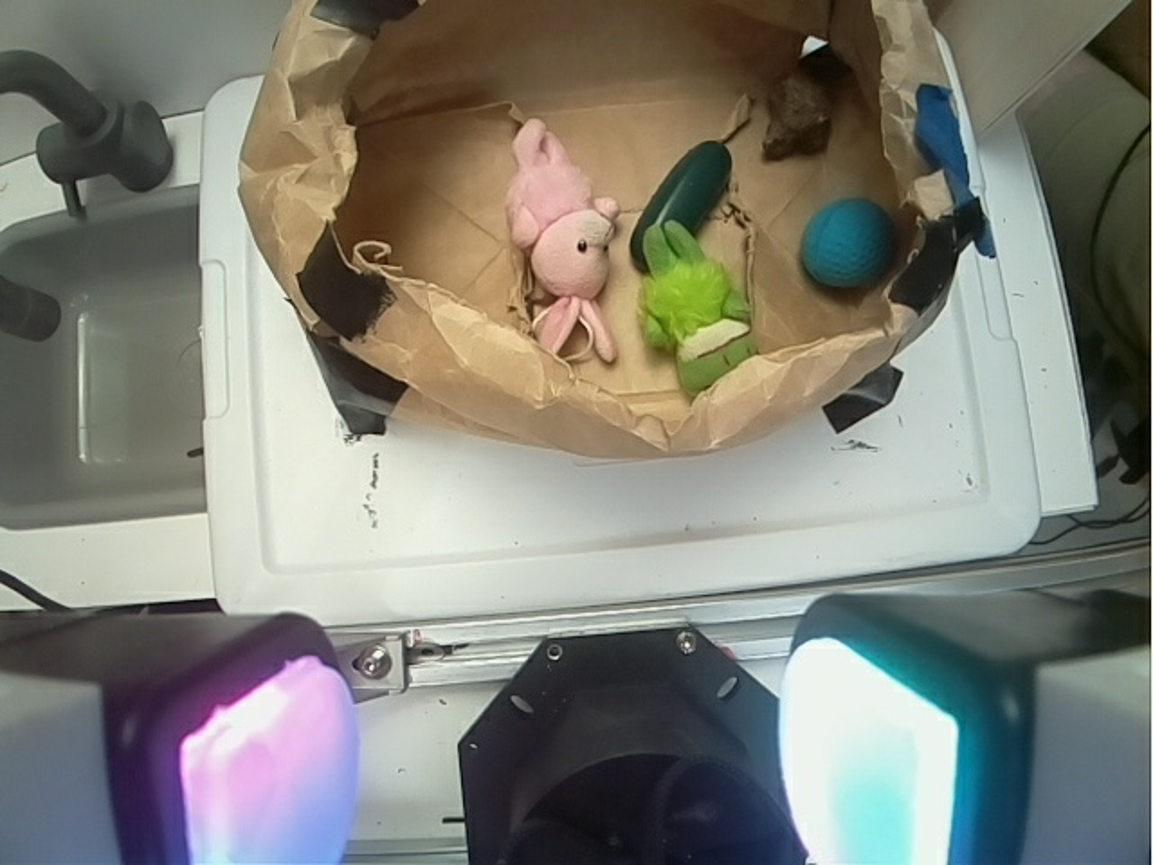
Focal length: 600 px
Of the white tabletop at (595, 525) and the grey sink, the shallower in depth is the white tabletop.
The camera's distance to the blue ball comes out to 25.8 centimeters.
The blue ball measures 4.0 centimeters across.
The grey sink at (90, 363) and the blue ball at (849, 240) sit about 44.8 centimeters from each other.
